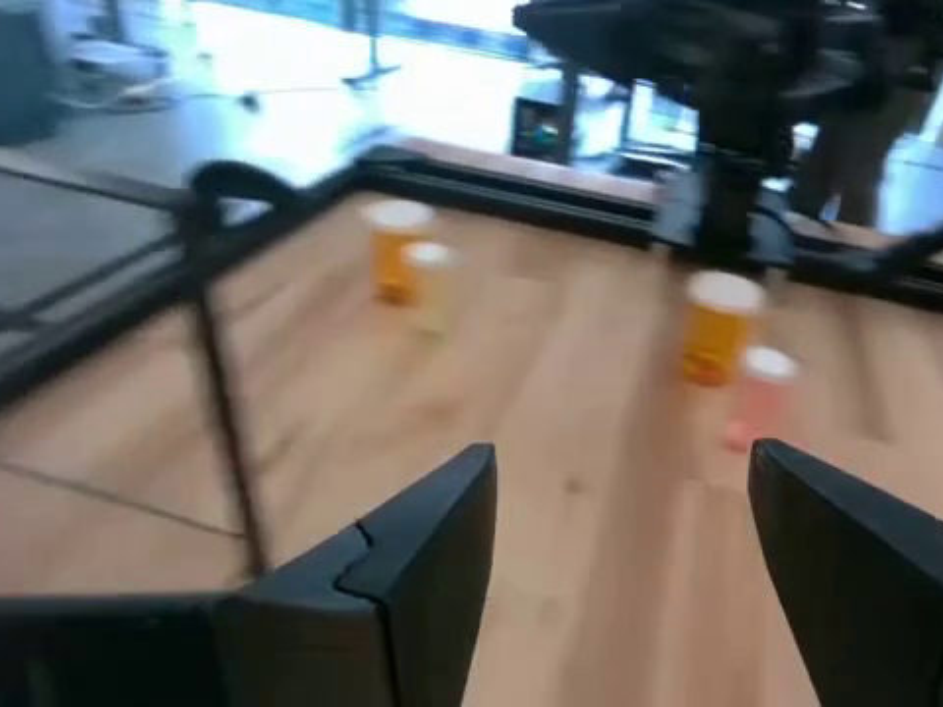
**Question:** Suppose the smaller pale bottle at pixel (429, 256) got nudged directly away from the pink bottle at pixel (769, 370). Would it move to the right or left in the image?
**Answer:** Left

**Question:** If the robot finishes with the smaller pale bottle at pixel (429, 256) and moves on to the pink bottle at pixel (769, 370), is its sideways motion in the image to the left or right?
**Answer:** Right

